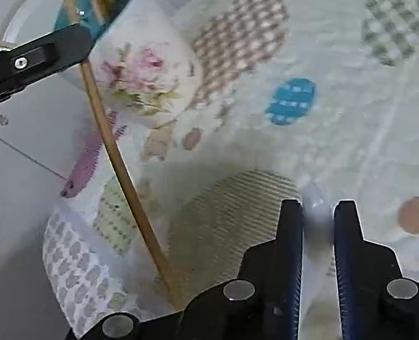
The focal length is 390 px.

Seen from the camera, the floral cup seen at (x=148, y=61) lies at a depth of 12.7 in.
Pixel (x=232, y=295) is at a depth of 3.2 in.
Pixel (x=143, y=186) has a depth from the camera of 14.0 in.
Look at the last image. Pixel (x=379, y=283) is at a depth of 3.2 in.
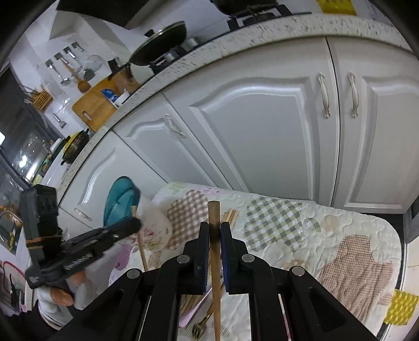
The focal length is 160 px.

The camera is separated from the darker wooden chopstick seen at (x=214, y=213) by 4.7 in.
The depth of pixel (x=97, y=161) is 24.8 in.
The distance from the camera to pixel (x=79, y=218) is 22.0 in.
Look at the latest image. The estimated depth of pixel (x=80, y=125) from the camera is 34.6 in.
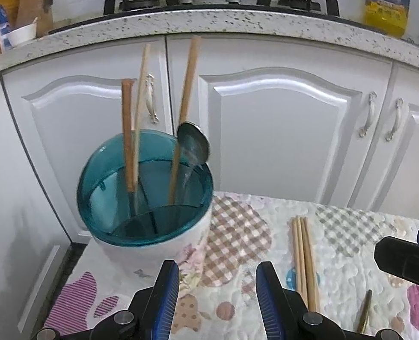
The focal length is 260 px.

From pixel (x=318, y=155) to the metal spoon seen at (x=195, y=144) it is 16.2 in.
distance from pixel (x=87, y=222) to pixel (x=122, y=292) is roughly 4.6 in
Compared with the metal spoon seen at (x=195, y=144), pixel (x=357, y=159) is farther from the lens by 12.5 in.
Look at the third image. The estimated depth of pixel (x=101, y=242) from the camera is 7.3 in.
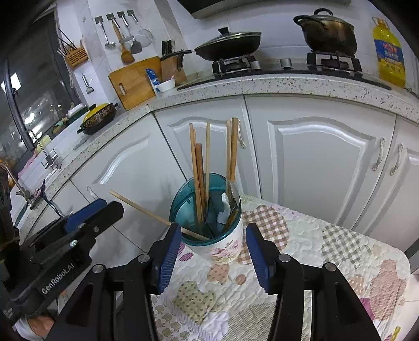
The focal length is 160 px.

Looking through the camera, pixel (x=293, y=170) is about 18.8 in away.
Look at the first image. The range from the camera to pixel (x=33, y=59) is 6.7 in.
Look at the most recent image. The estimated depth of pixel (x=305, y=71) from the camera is 11.6 in.
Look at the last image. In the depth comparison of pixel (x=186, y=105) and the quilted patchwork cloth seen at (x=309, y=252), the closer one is the quilted patchwork cloth seen at (x=309, y=252).
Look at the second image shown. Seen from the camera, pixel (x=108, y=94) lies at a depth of 30.8 in.
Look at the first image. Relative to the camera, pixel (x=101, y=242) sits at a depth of 14.3 in.
